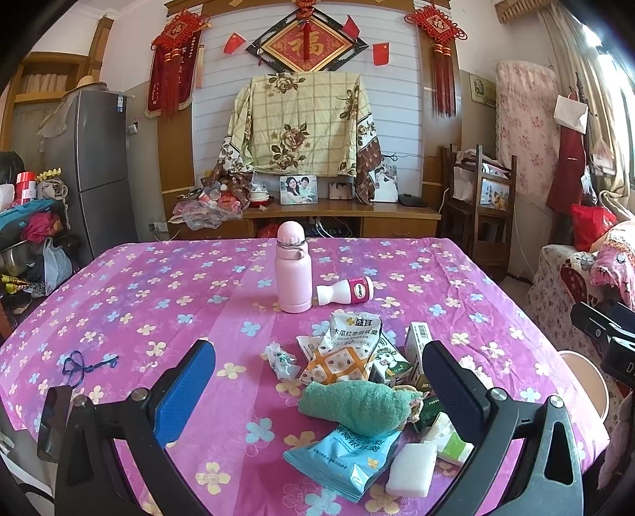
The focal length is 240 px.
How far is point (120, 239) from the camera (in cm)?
133.5
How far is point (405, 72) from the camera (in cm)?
125.5
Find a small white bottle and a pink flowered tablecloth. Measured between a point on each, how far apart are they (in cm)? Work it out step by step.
Small white bottle: pixel (345, 292), depth: about 45.7 cm
Pink flowered tablecloth: pixel (139, 302), depth: about 47.1 cm
Gap across the image: about 48.3 cm
Depth gap = 47.1 - 45.7 = 1.4 cm
Straight-line distance = sqrt(gap across the image^2 + depth gap^2) = sqrt(48.3^2 + 1.4^2) = 48.3 cm
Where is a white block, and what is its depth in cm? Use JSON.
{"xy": [411, 468], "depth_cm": 16.3}
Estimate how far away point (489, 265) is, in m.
1.322
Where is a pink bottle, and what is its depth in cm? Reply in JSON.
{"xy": [293, 268], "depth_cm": 41.2}
